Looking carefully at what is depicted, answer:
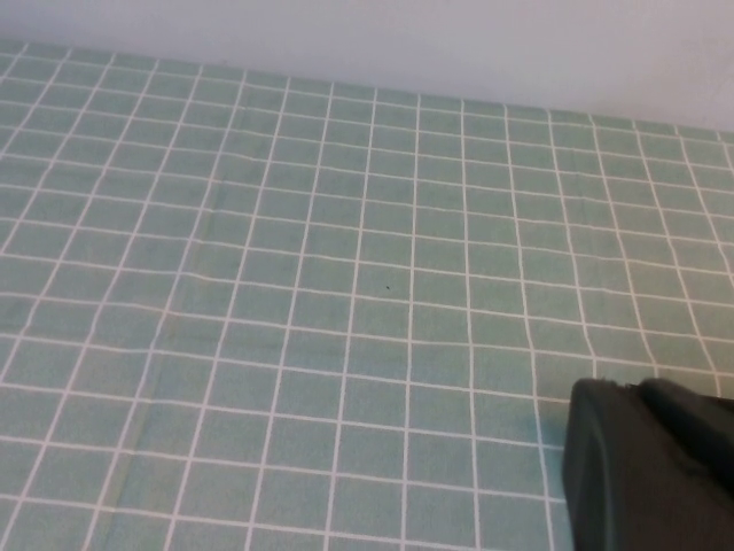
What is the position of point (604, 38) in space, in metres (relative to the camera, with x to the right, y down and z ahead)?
(0.242, -0.246, 0.698)

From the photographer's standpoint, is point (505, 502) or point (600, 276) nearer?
point (505, 502)

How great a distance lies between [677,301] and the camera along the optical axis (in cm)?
58.5

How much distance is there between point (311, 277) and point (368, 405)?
13.1 centimetres

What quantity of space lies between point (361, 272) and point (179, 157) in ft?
0.73

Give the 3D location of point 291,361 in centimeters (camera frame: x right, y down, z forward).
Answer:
(-5.3, 5.8, 52.3)

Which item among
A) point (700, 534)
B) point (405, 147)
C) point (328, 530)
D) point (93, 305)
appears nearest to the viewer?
point (700, 534)

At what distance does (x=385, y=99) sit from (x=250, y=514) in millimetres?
474

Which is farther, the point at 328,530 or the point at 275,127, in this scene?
the point at 275,127

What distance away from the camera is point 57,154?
0.66 meters

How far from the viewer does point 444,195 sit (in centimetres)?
65.6

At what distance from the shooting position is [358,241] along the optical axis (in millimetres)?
610

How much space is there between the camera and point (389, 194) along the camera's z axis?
0.65 meters

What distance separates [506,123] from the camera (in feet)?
2.41

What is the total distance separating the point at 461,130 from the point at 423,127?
4.0 cm

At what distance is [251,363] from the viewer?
521 millimetres

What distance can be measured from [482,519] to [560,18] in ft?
1.61

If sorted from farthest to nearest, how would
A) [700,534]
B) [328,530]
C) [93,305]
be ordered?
1. [93,305]
2. [328,530]
3. [700,534]

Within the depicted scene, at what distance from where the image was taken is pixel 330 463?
0.47m

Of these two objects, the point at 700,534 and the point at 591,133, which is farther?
the point at 591,133

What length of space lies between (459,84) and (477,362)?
1.176 feet

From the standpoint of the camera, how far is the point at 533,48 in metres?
0.72

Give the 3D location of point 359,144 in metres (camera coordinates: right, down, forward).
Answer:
(-0.003, -0.142, 0.699)
